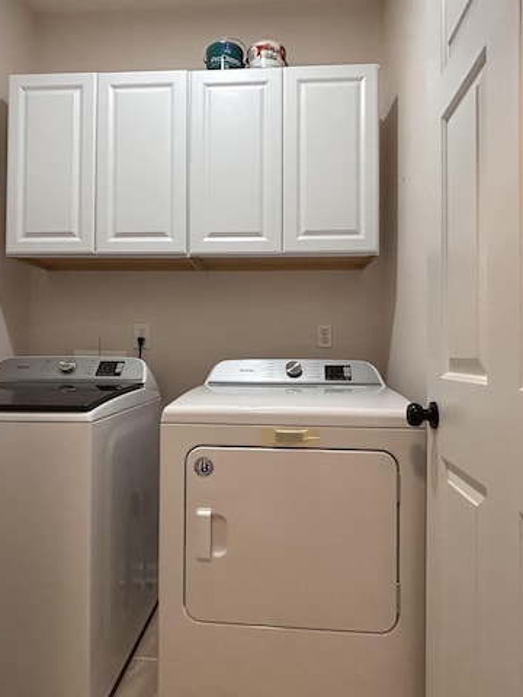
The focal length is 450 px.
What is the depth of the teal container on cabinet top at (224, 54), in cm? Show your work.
Edge pixels: (204, 54), (245, 54)
Actual span ≈ 16.8 cm
Apparent span = 245 − 204 = 41 px
Distance = focal length × actual span / apparent span = 450 × 16.8 / 41 = 184.4 cm
